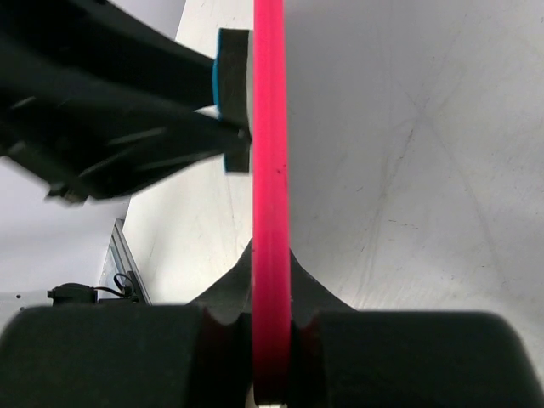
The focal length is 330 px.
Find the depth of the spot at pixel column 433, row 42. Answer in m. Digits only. 0.220
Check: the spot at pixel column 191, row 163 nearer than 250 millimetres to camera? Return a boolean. True
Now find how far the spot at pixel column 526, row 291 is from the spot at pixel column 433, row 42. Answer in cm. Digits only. 16.4
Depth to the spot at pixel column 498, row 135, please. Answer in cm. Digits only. 18.3
